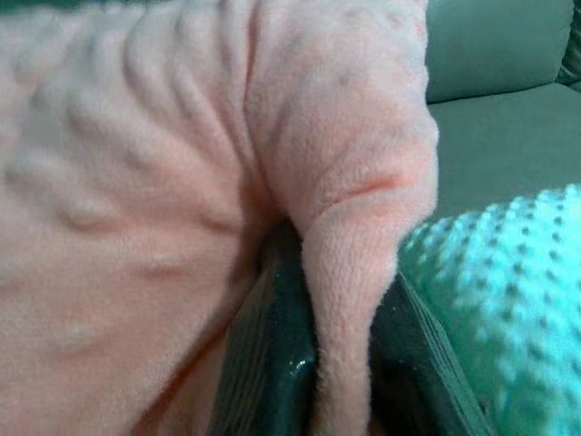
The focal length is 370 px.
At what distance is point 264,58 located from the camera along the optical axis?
0.298 ft

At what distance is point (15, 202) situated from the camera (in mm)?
89

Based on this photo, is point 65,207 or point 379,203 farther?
point 65,207

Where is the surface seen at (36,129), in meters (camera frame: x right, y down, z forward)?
(-0.068, -0.023, 0.098)

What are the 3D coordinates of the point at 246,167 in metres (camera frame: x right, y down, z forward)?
(-0.011, -0.012, 0.091)

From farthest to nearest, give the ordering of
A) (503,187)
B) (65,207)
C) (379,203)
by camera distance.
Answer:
(503,187) > (65,207) > (379,203)

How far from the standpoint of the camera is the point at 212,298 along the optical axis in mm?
90

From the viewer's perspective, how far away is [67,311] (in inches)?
3.22

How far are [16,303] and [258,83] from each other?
74mm

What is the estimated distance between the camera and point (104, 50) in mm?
99

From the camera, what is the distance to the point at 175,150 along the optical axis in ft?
0.294

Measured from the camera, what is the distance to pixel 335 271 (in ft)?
0.200

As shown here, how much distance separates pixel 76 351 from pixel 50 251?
0.024m

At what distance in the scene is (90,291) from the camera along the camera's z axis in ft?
0.275

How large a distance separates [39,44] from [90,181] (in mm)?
60

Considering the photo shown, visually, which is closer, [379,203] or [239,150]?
[379,203]

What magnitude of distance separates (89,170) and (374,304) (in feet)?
0.240

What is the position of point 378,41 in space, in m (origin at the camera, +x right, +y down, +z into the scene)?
(0.022, -0.044, 0.093)

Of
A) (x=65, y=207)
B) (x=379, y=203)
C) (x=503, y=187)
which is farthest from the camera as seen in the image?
(x=503, y=187)

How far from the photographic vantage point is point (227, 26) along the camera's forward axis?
0.095 meters

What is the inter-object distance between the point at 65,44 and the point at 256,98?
6.7 centimetres

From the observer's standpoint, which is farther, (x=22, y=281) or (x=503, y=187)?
(x=503, y=187)

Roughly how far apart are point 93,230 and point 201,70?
0.047 metres
